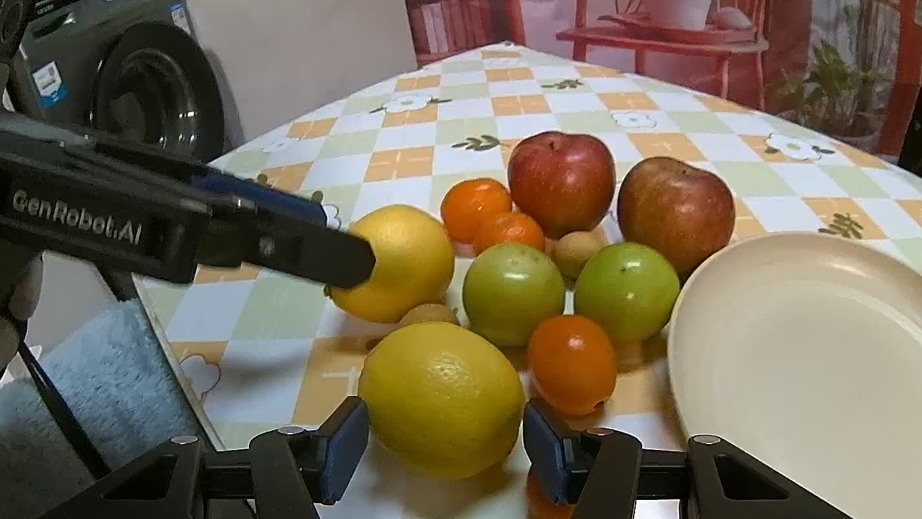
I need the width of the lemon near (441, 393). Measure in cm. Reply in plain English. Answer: It measures about 5.2 cm.
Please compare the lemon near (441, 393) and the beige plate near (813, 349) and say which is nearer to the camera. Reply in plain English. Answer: The lemon, by the look of it.
